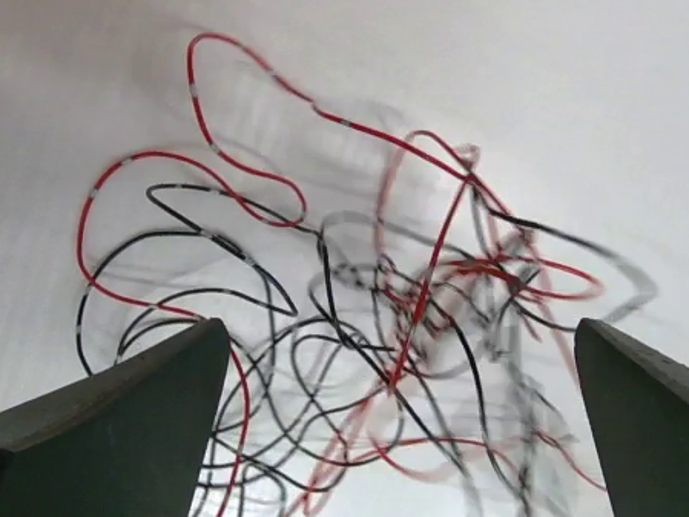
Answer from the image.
(1) Estimate the distance between the camera and point (471, 510). Answer in inches. Just the number.
Solution: 11.0
(2) how far is it point (471, 510) to point (68, 155)
Answer in inches. Just the number.
Solution: 9.0
(3) Give me the range from the camera to point (349, 212). Answer in inches. Just the number.
Solution: 8.7
(4) Estimate the distance that separates point (547, 229) and point (349, 212). Answer in inches. Just the number.
Solution: 3.4
(5) Of point (68, 77) and point (547, 229), which lies nearer to the camera?
Solution: point (68, 77)
